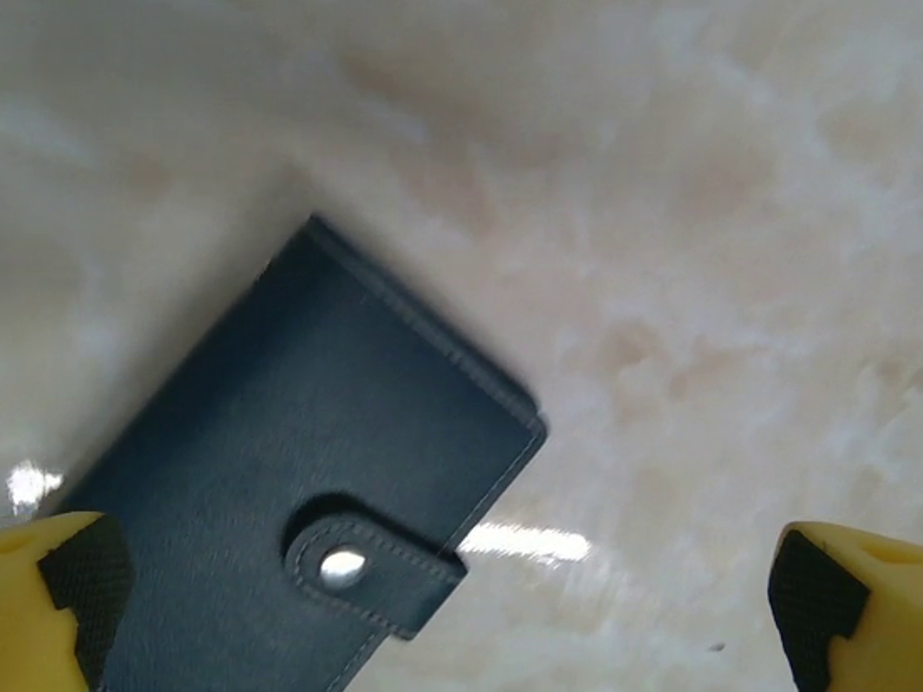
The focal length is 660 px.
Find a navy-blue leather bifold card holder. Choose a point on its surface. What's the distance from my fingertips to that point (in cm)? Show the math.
Where the fingertips would meet: pixel (447, 549), depth ≈ 9.4 cm
Navy-blue leather bifold card holder: pixel (295, 488), depth ≈ 13.8 cm
Forward = object depth - fingertip depth = 13.8 - 9.4 = 4.4 cm
Right of the fingertips ≈ -3.2 cm
Down from the fingertips ≈ 0.3 cm
Total distance = √(forward² + right² + down²) = √(4.4² + (-3.2)² + 0.3²) = 5.4 cm
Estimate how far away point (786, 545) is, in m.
0.090
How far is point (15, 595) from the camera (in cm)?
7.2
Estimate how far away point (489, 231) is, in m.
0.154
